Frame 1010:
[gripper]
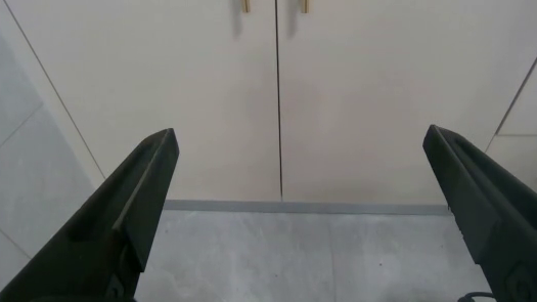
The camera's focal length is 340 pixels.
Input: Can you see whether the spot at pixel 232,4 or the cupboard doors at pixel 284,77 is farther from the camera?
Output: the cupboard doors at pixel 284,77
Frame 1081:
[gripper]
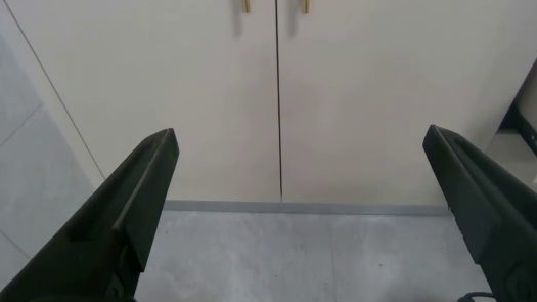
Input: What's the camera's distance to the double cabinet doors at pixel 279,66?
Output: 20.0 inches
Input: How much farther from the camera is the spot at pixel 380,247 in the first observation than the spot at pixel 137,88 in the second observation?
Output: 9.2 inches
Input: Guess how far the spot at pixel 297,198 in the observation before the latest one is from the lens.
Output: 29.2 inches
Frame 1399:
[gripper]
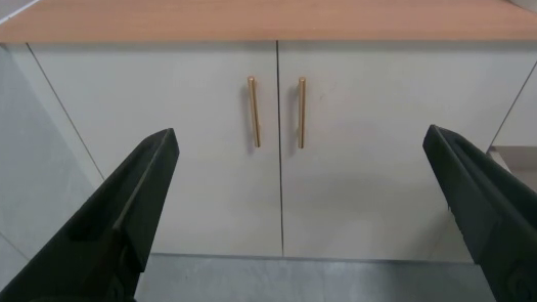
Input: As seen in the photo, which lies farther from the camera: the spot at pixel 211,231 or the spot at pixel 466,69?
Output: the spot at pixel 211,231
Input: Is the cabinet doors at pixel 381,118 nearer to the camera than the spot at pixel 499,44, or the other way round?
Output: the spot at pixel 499,44
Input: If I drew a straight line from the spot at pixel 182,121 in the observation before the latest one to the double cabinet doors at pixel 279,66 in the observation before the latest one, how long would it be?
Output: 8.0 inches
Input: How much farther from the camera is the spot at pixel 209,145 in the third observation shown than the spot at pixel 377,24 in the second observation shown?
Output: 6.5 inches
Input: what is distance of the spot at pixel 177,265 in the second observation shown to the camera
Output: 30.7 inches
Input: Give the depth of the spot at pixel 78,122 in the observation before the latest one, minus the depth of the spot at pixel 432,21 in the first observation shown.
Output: 6.4 inches
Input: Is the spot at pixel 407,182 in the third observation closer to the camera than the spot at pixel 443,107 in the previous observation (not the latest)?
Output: nope
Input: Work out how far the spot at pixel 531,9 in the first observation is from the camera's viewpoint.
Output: 16.8 inches
